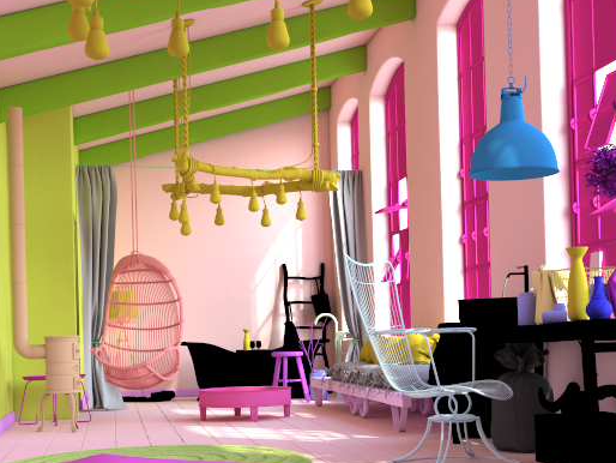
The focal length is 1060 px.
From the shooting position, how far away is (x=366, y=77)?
12576 mm

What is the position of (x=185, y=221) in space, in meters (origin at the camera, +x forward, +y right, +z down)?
(9.45, -1.09, -0.09)

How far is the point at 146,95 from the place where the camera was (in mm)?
11816

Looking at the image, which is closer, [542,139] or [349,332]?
[542,139]

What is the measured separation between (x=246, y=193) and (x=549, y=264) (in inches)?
150

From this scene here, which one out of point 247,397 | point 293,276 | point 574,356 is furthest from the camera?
point 293,276

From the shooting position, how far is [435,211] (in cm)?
993

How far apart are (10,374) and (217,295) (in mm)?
4321

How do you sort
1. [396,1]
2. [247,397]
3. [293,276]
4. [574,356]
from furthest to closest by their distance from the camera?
1. [293,276]
2. [396,1]
3. [247,397]
4. [574,356]

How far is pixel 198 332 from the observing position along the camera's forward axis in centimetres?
1406

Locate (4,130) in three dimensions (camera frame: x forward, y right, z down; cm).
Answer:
(1044, -295, -98)

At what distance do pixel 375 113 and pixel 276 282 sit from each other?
301 centimetres

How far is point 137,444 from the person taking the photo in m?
7.78

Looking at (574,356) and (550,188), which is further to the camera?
(550,188)

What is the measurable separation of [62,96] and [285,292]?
5165mm

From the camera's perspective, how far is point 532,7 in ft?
25.3

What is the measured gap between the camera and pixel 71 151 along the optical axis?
1077 cm

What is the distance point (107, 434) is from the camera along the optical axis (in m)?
8.65

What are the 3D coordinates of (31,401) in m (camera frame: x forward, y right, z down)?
(10.45, -2.75, 1.68)

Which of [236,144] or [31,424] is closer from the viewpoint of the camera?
[31,424]

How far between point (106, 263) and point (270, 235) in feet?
9.70

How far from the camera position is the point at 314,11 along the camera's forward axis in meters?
10.4

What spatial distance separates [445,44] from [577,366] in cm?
400
